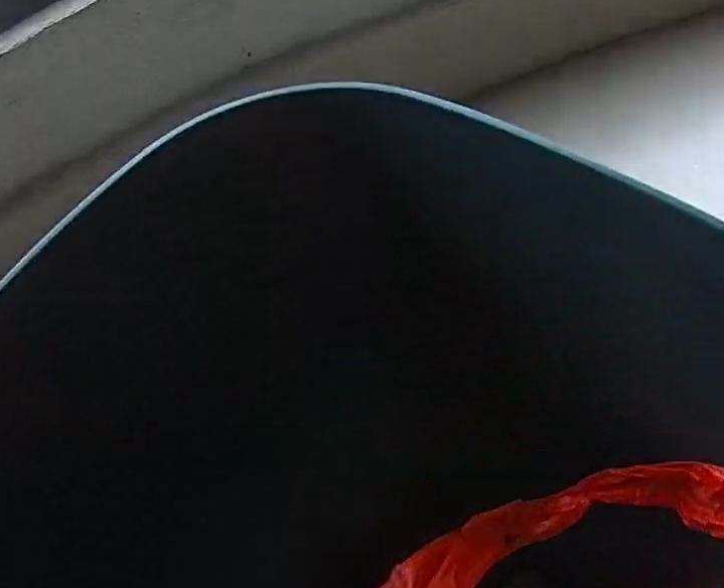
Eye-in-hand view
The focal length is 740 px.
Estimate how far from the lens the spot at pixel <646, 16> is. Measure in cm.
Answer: 58.5
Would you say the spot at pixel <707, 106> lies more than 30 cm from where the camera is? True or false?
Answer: true
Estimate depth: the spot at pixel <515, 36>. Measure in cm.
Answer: 53.6
